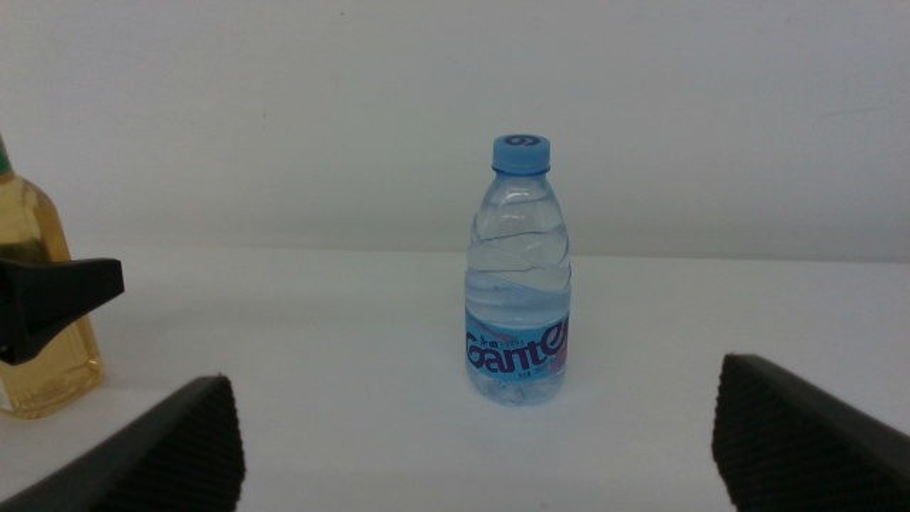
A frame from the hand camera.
> The juice bottle at (36, 285), left of the hand or right of it?
A) right B) left
B
> Quick check: fingertips to the juice bottle at (36, 285), along the approach axis, how far?
A) 210 millimeters B) 1005 millimeters C) 597 millimeters D) 354 millimeters
A
